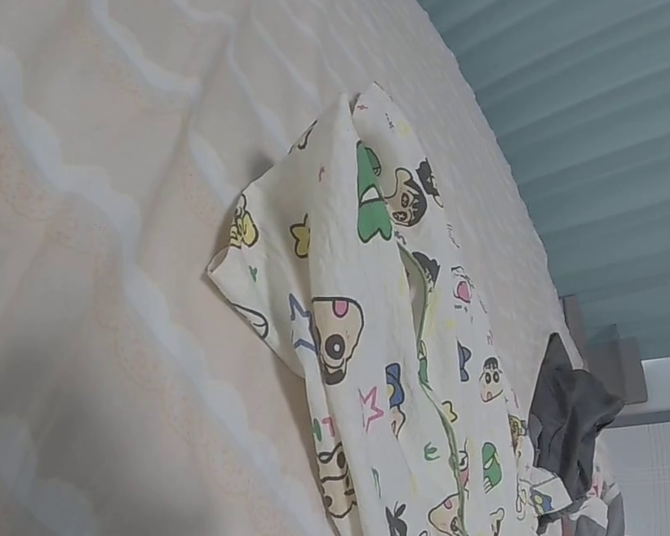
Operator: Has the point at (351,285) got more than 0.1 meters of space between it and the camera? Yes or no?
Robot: Yes.
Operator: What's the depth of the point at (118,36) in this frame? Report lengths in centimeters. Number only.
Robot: 18
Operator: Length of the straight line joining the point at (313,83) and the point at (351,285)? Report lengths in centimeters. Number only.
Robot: 21
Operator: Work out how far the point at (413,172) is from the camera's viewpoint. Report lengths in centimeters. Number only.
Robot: 36
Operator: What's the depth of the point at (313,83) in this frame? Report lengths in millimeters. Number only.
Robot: 339
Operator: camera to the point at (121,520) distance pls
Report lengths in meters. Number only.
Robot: 0.10
